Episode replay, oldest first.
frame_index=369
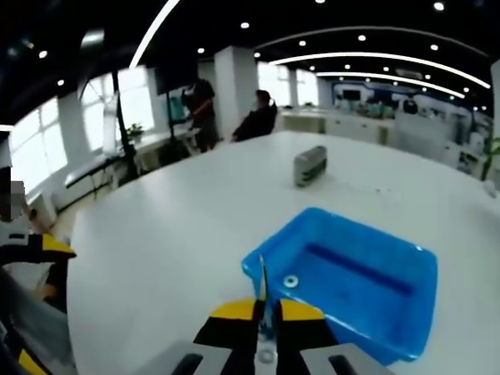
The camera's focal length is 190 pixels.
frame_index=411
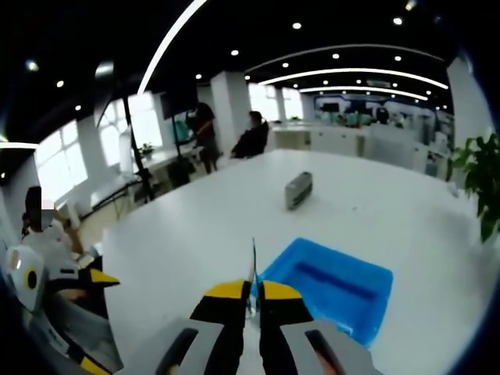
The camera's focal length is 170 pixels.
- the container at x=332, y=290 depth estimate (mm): 206
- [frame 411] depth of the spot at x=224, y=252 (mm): 325
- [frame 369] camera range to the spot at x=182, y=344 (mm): 48
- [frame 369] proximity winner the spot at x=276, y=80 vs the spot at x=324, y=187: spot at x=324, y=187
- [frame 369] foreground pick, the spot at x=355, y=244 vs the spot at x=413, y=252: spot at x=413, y=252
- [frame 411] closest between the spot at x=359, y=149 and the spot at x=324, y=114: spot at x=359, y=149
